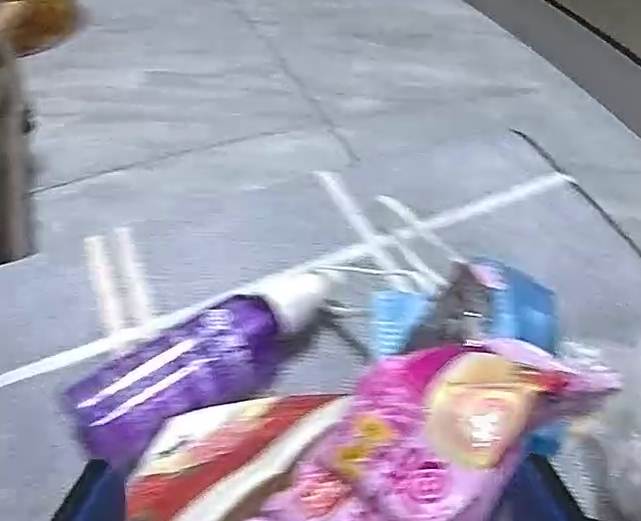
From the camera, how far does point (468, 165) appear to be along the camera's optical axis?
1.161 ft

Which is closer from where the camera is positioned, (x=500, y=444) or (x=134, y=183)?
(x=500, y=444)

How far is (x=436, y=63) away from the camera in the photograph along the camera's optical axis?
951 mm

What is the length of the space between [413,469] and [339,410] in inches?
1.28

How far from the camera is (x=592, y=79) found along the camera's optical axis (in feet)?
2.933

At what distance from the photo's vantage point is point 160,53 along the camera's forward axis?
97.2 cm

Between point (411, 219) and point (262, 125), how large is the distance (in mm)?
526

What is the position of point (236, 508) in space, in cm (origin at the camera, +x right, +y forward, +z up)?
(-2.2, 15.4, -6.6)

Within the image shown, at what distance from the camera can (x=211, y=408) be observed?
225 mm

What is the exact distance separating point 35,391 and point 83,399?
5.0 cm

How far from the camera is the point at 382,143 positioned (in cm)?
78.2

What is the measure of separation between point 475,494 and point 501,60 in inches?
37.73

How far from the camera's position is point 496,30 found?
1067mm

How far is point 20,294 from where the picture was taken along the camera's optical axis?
0.918 ft

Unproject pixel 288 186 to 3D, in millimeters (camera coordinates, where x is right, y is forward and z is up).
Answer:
(-17, 338, 41)

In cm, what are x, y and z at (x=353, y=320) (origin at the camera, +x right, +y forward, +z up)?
(1.5, 27.5, -2.7)

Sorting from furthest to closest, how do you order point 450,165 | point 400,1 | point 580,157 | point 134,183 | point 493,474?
point 400,1 > point 580,157 > point 134,183 > point 450,165 > point 493,474

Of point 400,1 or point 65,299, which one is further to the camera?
point 400,1

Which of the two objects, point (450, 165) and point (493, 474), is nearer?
point (493, 474)

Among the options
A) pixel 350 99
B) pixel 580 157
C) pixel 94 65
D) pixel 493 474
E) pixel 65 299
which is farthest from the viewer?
pixel 94 65

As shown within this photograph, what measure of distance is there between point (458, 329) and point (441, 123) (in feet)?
2.212

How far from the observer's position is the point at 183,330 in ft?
0.762

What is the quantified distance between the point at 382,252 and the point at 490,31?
36.17 inches
